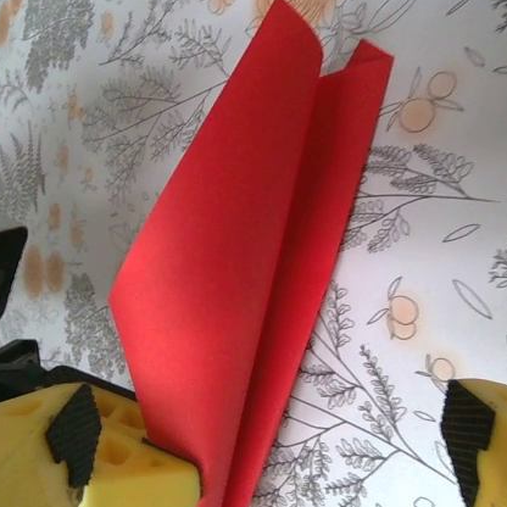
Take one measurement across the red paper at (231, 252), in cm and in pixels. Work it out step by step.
Actual size ≈ 14.1 cm
Opposite edges: (163, 447), (310, 29)
Apparent size = √((310 - 163)² + (447 - 29)²) = 443 px
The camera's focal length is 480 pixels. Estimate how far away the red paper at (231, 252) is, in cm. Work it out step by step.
Depth = focal length × actual size / apparent size = 480 × 14.1 / 443 = 15.3 cm
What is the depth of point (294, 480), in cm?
17.6
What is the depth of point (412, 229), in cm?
14.6
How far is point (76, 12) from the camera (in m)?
0.322
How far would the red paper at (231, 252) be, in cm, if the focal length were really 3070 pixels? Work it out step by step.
Depth = focal length × actual size / apparent size = 3070 × 14.1 / 443 = 97.7 cm
